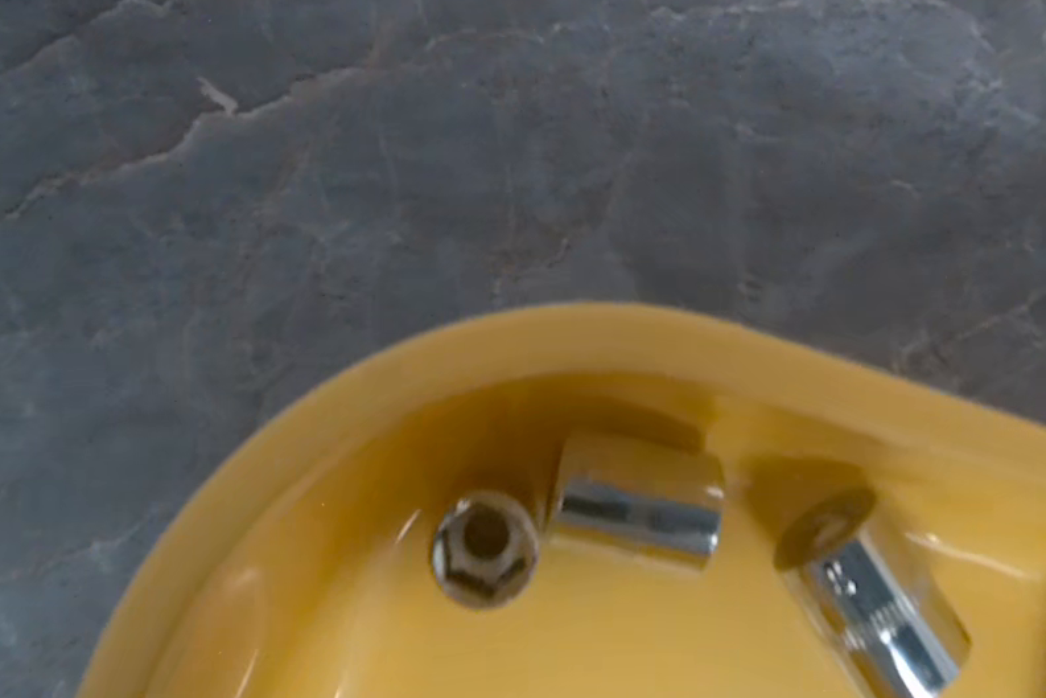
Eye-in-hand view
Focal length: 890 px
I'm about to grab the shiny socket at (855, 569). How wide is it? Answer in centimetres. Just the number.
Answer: 1.8
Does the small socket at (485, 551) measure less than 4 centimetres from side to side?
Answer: Yes
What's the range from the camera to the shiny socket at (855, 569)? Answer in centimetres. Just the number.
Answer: 13.1
